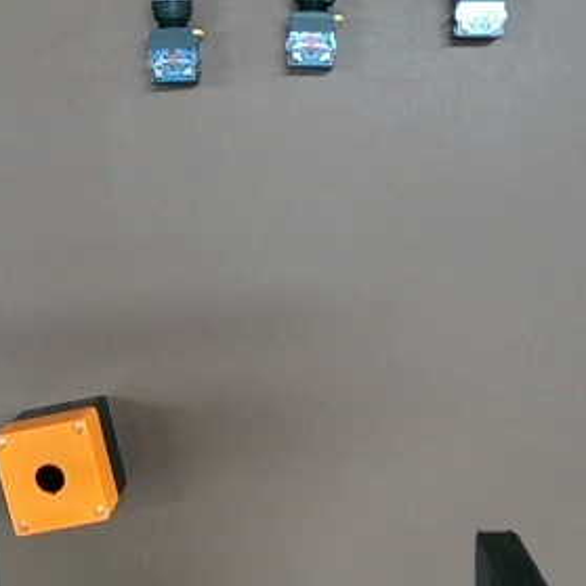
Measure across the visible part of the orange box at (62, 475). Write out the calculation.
Physical size ≈ 9.0 cm
Edges: (45, 408), (75, 527)
Size in the image = √((75 - 45)² + (527 - 408)²) = 123 px
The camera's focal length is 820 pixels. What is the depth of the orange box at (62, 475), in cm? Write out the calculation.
Distance from the camera = focal length · physical size / size in the image = 820 · 9.0 / 123 = 60.0 cm
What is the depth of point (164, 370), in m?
0.645
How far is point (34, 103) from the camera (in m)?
0.623
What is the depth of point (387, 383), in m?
0.642
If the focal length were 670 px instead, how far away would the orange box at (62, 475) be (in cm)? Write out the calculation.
Distance from the camera = focal length · physical size / size in the image = 670 · 9.0 / 123 = 49.0 cm
